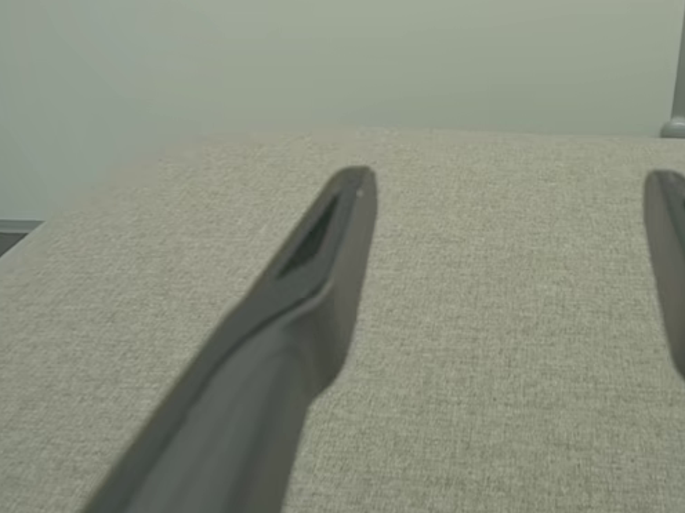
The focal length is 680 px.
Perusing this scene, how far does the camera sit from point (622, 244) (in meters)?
0.32

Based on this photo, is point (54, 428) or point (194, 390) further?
point (54, 428)

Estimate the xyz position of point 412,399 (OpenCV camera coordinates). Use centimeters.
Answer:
(2.8, 5.5, 27.1)

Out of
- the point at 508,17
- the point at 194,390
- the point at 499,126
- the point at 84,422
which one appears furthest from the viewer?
the point at 499,126

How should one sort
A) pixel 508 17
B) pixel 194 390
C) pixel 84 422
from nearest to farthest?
pixel 194 390, pixel 84 422, pixel 508 17

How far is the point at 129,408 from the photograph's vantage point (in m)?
0.30

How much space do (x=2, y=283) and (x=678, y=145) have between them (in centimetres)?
40.5

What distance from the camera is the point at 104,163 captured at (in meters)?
0.93

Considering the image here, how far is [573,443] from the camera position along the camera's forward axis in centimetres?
24.2

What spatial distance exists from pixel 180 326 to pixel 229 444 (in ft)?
0.88

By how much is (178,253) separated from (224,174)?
0.09 metres

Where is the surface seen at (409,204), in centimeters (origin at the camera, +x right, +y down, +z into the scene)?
(3.8, -2.9, 38.3)

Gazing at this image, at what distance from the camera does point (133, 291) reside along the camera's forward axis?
362 millimetres

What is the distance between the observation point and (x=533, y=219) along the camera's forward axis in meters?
0.35

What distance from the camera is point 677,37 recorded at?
2.177 feet

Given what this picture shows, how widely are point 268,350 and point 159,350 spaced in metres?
0.25

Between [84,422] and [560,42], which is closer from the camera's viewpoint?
[84,422]

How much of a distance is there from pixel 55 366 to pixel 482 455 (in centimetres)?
18.9

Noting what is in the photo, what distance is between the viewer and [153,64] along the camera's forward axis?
2.724 feet

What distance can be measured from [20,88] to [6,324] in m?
0.62

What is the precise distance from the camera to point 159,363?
31.6 centimetres

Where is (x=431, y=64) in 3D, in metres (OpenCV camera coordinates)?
(0.100, -0.219, 0.750)
